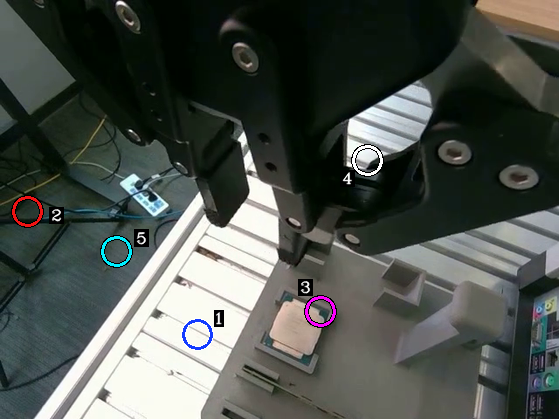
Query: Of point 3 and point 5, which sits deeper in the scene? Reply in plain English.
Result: Looks like point 5.
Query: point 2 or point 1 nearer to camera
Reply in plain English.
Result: Point 1, by the look of it.
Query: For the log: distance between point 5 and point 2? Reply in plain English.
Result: Close to 39.1 centimetres.
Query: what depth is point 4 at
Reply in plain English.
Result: About 46.3 centimetres.
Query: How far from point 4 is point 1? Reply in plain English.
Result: 30.1 centimetres or so.
